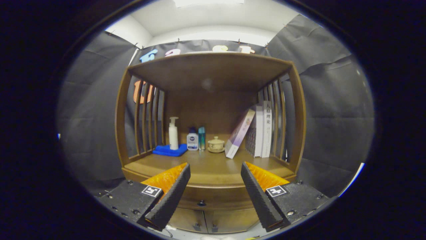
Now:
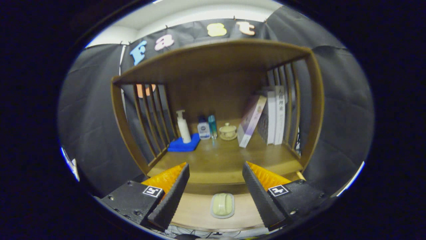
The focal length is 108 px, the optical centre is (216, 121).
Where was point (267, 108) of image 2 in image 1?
[255, 121]
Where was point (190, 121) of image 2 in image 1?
[181, 131]
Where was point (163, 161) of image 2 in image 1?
[146, 160]
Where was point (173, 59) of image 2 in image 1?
[183, 64]
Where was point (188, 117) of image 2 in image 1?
[180, 127]
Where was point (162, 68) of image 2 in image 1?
[171, 72]
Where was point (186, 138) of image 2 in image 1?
[174, 144]
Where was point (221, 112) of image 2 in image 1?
[211, 128]
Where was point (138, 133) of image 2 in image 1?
[126, 138]
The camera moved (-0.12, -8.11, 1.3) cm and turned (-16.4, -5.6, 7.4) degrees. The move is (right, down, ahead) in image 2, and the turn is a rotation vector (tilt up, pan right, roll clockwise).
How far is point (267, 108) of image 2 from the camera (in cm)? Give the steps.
Same point in image 1: (255, 121)
Lens distortion: too large to triangulate
Depth ≈ 35.5 cm
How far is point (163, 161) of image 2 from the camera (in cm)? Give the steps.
Same point in image 1: (146, 160)
Lens distortion: too large to triangulate
Depth ≈ 36.4 cm
